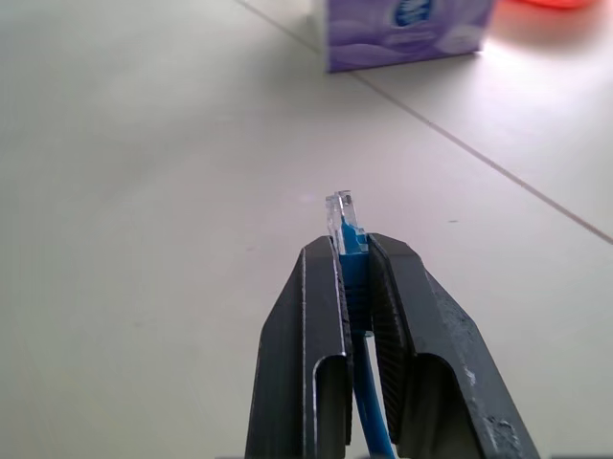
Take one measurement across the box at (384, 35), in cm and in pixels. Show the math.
Physical size: about 12.7 cm
Edges: (320, 35), (483, 35)
Apparent size = 483 - 320 = 163 px
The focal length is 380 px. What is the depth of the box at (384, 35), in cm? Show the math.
Depth = focal length * physical size / apparent size = 380 * 12.7 / 163 = 29.6 cm
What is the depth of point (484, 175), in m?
0.236
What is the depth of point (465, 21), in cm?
28.1
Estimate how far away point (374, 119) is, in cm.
27.1
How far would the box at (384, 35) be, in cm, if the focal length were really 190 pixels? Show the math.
Depth = focal length * physical size / apparent size = 190 * 12.7 / 163 = 14.8 cm
